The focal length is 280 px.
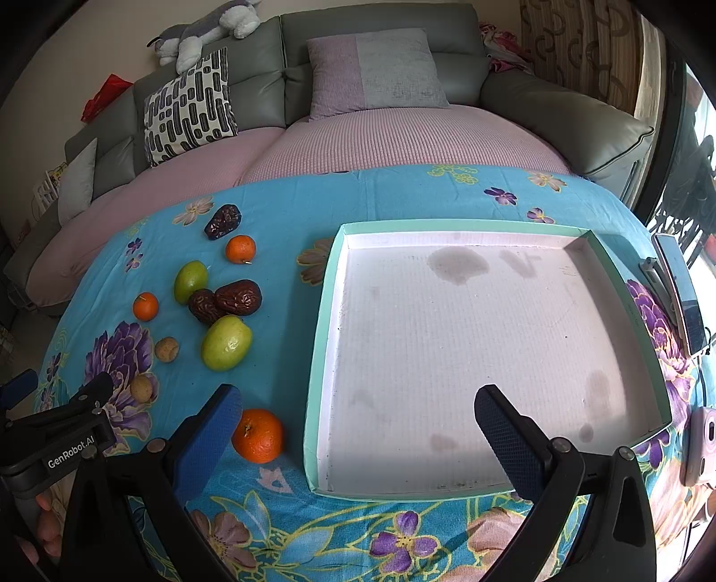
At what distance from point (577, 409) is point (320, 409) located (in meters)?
0.20

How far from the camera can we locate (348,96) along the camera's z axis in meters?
0.60

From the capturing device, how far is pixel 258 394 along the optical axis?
0.20m

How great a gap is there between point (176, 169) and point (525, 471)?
2.994 ft

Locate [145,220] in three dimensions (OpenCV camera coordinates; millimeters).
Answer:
(-433, -179, 417)

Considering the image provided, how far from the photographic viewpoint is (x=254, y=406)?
0.629ft

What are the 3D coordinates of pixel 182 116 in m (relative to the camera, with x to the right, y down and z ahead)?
(-0.586, -0.645, 0.612)

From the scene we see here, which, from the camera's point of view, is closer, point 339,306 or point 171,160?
point 339,306

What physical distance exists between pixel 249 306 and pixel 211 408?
162 mm

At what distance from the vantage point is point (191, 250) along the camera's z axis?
0.33 m

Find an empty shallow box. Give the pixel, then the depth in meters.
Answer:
[322, 313], 0.200 meters

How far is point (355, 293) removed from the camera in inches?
9.60

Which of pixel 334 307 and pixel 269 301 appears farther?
pixel 269 301

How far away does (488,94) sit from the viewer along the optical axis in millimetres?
642

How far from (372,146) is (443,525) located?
0.56m

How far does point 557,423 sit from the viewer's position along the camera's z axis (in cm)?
14.9

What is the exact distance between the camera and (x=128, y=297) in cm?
29.4

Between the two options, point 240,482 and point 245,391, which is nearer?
point 240,482

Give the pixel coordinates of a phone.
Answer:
[680, 291]
